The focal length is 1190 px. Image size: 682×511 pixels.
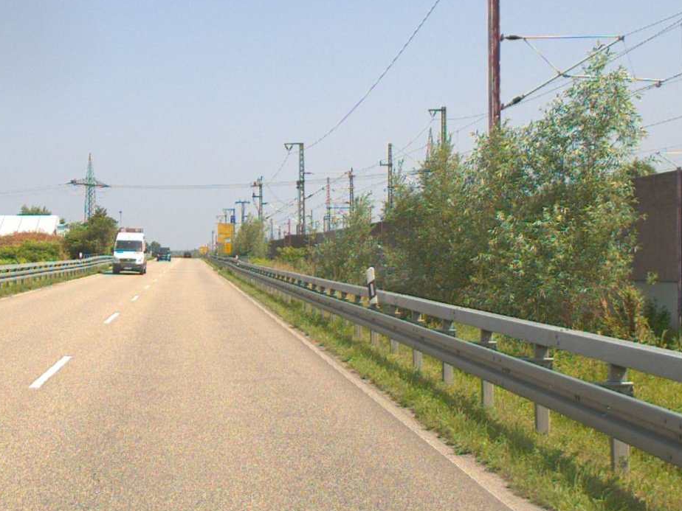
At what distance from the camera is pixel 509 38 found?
131 feet

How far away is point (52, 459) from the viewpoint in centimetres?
846

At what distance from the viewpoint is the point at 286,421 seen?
10.8 m

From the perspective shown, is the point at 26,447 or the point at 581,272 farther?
the point at 581,272

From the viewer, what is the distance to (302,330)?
933 inches

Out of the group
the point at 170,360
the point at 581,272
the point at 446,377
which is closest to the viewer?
the point at 446,377

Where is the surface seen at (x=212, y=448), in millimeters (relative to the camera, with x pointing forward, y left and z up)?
(9217, 994, -1432)

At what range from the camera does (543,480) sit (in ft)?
26.1

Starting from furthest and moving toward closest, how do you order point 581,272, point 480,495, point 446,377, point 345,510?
point 581,272
point 446,377
point 480,495
point 345,510

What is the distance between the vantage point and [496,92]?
39.8 m

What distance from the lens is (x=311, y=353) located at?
18250 millimetres

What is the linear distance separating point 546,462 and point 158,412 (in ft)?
13.5

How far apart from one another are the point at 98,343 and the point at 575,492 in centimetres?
1311

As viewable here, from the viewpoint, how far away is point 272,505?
7.23 meters

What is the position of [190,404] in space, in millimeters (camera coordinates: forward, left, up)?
(11952, 1524, -1434)

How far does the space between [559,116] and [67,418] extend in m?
12.6

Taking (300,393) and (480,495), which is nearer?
(480,495)

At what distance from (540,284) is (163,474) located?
42.1ft

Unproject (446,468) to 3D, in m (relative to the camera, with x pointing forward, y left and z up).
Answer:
(8.76, -0.76, -1.47)

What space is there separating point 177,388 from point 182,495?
18.9 feet

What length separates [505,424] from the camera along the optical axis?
34.6 ft

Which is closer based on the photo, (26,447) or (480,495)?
(480,495)

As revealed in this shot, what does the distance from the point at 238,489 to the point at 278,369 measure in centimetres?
798
